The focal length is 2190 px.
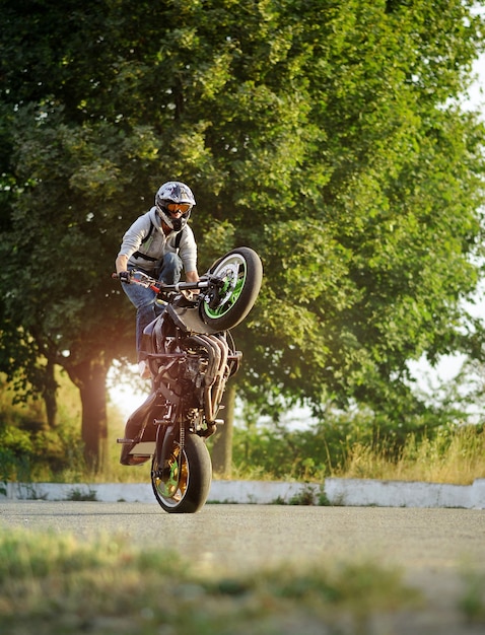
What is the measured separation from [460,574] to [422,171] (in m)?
37.7

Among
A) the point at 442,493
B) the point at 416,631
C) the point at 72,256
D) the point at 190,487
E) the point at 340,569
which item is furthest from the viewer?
the point at 72,256

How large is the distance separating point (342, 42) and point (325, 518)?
24079mm

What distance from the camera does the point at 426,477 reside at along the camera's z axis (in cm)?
3018

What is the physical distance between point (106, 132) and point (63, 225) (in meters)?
2.42

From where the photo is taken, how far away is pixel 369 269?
152 feet

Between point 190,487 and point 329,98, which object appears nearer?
point 190,487

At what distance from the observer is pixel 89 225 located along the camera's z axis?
39.5 metres

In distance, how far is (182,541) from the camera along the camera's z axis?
459 inches

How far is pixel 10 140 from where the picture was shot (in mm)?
37826

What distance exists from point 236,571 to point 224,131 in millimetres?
30604

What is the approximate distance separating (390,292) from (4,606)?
39280 mm

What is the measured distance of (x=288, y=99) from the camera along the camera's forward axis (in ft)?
122

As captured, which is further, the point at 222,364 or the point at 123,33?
the point at 123,33

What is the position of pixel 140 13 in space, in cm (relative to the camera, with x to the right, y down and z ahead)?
(-183, -545, 3932)

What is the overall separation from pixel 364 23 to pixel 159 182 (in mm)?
7540

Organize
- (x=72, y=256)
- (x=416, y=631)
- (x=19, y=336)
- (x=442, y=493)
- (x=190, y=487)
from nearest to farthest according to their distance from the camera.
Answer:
(x=416, y=631) → (x=190, y=487) → (x=442, y=493) → (x=72, y=256) → (x=19, y=336)

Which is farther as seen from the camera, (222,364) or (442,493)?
(442,493)

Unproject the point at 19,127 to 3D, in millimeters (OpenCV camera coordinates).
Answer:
(-3827, -3269, 37709)

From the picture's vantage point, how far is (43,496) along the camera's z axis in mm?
35689

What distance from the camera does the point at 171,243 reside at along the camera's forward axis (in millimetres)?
19118

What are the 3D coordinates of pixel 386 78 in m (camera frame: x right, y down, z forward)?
(2.69, -4.48, 41.11)

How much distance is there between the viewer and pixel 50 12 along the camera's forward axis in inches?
1648
